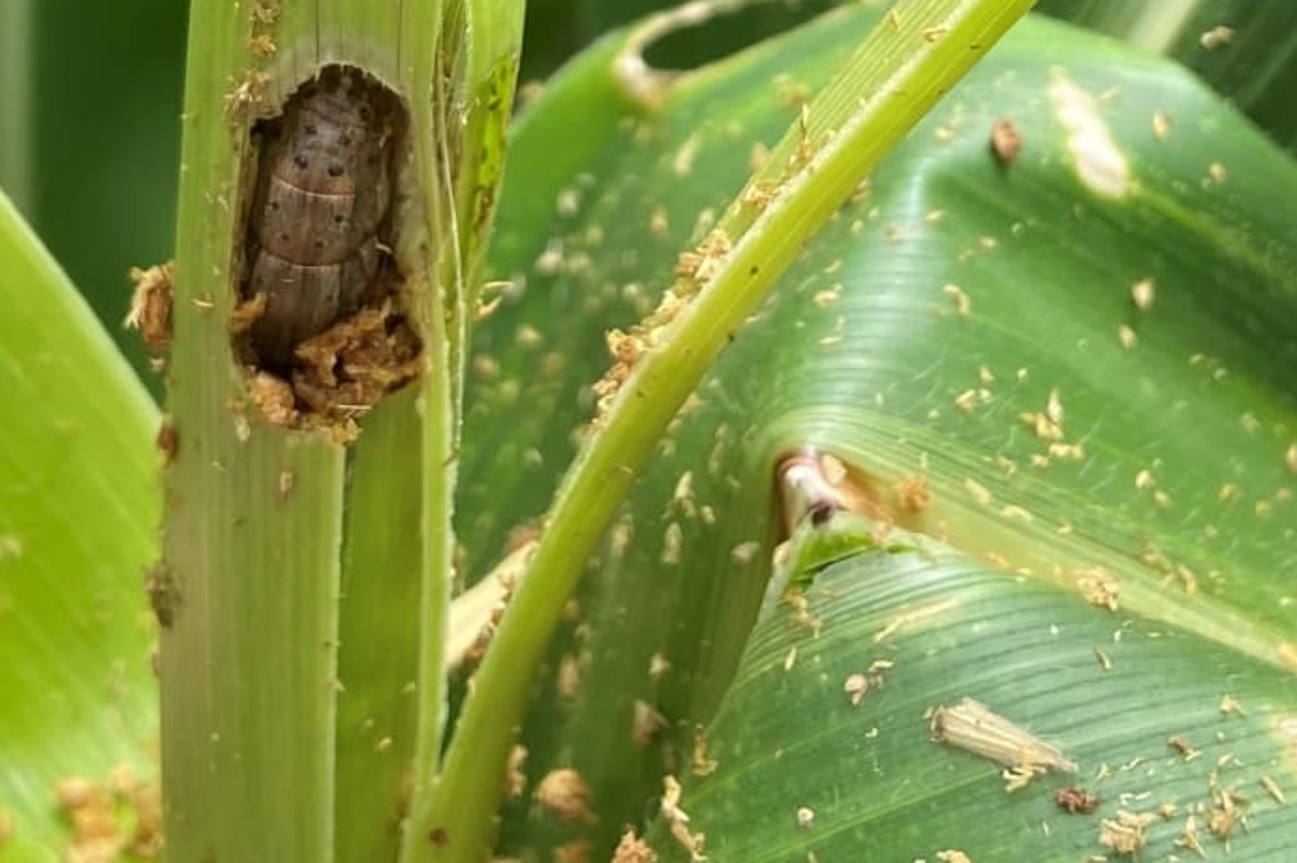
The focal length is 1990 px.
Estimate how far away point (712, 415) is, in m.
0.123
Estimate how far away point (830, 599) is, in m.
0.103
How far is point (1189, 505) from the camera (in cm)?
11.4
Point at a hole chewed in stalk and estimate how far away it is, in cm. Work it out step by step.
Position in the image: (325, 254)
Edges: (318, 426), (333, 64)
Size in the image = √((333 − 318)² + (426 − 64)²) = 362 px
True size ≈ 1.7 cm
Distance from the camera = focal length × true size ÷ size in the image = 1990 × 1.7 ÷ 362 = 9.3 cm
